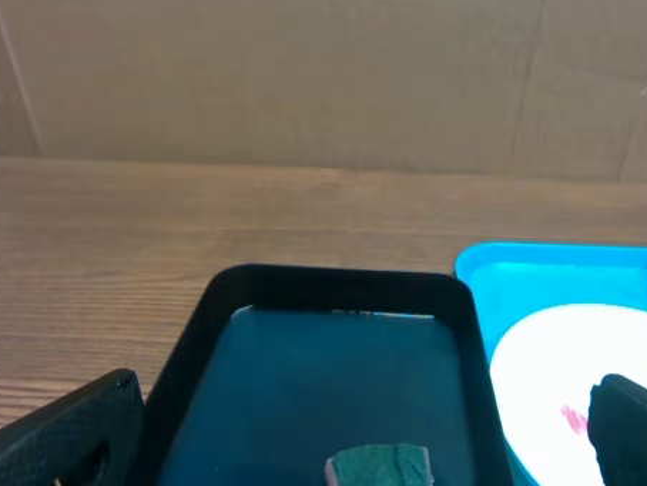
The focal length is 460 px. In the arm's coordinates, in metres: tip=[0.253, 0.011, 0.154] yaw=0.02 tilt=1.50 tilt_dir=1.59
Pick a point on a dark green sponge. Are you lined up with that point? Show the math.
Dark green sponge: pixel (371, 465)
Where the gripper would land if it went straight down: below the image
Offset right in the image ≈ 0.007 m
Offset up in the image ≈ 0.073 m
Image right, in the arm's axes = (cos(yaw), sin(yaw)) = (cos(0.02), sin(0.02)) = (1.000, 0.020)
Image up, in the arm's axes = (-sin(yaw), cos(yaw)) = (-0.020, 1.000)
Move = offset right · image right + offset up · image up = 0.007 · (1.000, 0.020) + 0.073 · (-0.020, 1.000) = (0.006, 0.073) m
New position = tip + move = (0.253, 0.011) + (0.006, 0.073) = (0.259, 0.084) m
Distance to move = √(0.006² + 0.073²) = 0.073 m
Lined up (within 0.02 m)? 0.073 ≥ 0.02, so no
